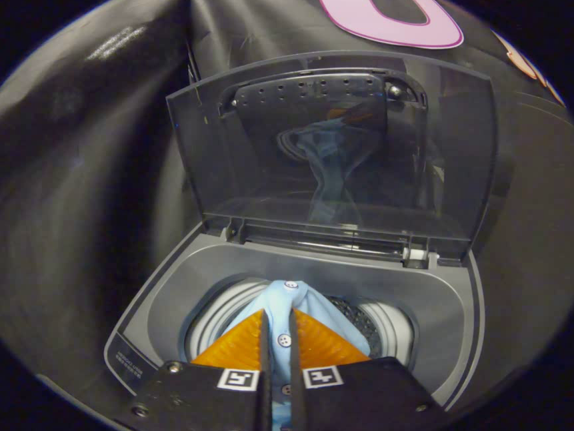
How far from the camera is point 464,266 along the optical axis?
0.174 meters

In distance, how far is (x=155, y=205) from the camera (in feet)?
0.972

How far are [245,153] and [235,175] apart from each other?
34 mm

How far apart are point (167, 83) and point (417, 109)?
0.363 m

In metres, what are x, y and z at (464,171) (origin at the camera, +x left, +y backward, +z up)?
(-0.165, -0.149, 0.049)

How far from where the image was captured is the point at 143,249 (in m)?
0.281

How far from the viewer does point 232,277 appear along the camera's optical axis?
28.8 cm

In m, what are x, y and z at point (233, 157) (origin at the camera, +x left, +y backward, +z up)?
(0.056, -0.219, 0.071)

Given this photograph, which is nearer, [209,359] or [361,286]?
[209,359]

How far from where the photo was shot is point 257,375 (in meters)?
0.058

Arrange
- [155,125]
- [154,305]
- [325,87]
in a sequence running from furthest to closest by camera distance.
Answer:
[155,125]
[154,305]
[325,87]

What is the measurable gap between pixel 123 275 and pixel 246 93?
1.043 ft

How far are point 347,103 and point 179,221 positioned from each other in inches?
12.23

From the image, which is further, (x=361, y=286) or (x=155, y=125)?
(x=155, y=125)

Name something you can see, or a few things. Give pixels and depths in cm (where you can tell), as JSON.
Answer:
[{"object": "drum", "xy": [223, 314]}, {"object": "grey washing machine", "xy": [316, 275], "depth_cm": 23.0}, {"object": "light blue shirt", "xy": [286, 307], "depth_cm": 13.0}]

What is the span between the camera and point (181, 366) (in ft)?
0.186

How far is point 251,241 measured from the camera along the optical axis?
10.86 inches

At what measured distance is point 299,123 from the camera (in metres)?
0.178
